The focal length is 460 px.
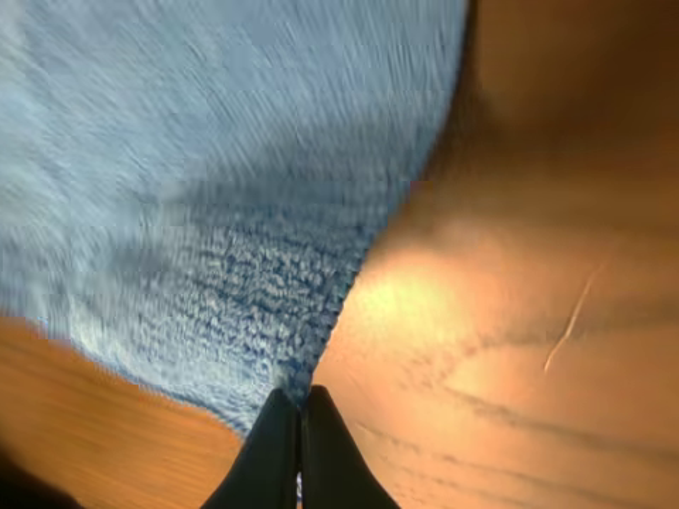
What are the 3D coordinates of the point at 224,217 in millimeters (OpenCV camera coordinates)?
(-39, -13, 152)

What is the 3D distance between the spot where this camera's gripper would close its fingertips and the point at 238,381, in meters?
0.085

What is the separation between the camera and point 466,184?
0.121 meters

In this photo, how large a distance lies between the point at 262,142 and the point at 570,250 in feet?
0.289

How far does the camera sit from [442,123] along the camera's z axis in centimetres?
11.7

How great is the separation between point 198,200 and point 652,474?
15.8cm

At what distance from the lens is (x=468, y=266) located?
0.130m

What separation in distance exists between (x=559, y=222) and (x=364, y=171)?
50mm

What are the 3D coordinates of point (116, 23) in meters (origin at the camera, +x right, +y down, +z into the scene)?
(-0.069, -0.072, 0.135)

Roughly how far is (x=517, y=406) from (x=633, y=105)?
0.087m

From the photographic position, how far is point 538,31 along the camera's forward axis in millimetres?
103

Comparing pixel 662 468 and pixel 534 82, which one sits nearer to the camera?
pixel 534 82

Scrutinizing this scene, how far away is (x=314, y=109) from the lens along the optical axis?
126mm

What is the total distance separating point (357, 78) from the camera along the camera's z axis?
4.68 inches

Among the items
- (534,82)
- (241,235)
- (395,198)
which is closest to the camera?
(534,82)

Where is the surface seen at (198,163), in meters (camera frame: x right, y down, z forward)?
(-0.047, -0.030, 0.148)

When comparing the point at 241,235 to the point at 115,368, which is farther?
the point at 115,368

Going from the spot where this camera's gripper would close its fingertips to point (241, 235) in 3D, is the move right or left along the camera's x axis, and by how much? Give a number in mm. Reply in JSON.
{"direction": "left", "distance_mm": 23}

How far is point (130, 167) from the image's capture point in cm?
15.9

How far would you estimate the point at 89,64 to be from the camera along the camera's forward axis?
0.145 m

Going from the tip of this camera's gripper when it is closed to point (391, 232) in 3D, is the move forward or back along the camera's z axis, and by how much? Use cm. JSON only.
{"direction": "forward", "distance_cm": 3.9}

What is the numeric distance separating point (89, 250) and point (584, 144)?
180mm

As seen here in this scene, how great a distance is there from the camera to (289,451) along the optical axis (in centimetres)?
6.8

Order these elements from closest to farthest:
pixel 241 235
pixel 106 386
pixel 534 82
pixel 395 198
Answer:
pixel 534 82, pixel 395 198, pixel 241 235, pixel 106 386

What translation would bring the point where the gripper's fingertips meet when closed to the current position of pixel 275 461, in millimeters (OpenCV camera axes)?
(1, -6, -31)

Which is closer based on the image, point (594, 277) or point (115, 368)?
point (594, 277)

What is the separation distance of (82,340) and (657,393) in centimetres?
21.5
